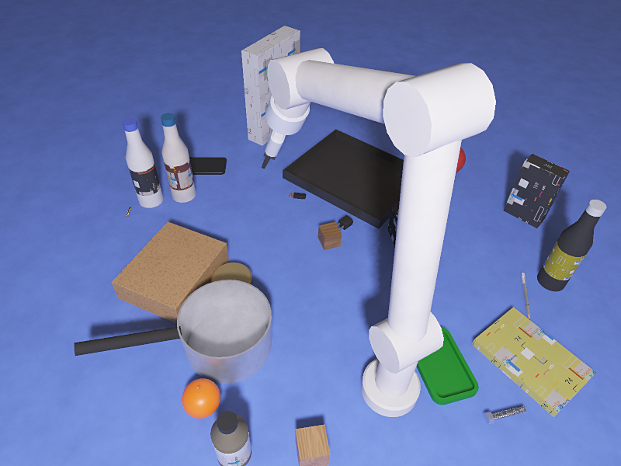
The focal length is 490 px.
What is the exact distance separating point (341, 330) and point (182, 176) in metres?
0.53

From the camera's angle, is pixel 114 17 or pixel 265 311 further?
pixel 114 17

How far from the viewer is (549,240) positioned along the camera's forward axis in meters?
1.17

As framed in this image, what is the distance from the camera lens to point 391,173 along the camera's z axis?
1.33m

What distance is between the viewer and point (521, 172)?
114.8 cm

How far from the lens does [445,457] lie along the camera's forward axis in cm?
81.8

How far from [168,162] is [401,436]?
30.37 inches

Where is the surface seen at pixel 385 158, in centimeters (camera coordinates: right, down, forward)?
(20.9, -20.9, 136.3)

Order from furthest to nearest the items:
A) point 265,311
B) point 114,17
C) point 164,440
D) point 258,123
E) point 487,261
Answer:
point 114,17 → point 258,123 → point 487,261 → point 265,311 → point 164,440

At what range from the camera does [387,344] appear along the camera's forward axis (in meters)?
0.73

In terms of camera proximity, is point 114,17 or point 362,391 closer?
point 362,391

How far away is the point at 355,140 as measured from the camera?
1395mm

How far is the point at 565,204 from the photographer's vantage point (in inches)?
49.75

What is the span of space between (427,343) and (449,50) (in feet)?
4.74

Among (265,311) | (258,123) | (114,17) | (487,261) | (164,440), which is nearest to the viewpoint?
(164,440)

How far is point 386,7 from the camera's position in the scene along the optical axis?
6.933 ft

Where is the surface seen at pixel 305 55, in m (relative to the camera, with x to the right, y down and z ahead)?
(-0.008, -0.277, 0.763)

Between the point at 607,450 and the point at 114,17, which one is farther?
the point at 114,17

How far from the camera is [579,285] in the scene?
1080mm

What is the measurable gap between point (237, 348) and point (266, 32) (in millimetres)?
1399

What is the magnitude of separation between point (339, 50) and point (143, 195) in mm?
1008

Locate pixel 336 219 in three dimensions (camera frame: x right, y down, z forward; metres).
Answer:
(0.064, -0.033, 1.202)

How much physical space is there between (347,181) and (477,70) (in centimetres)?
80.1
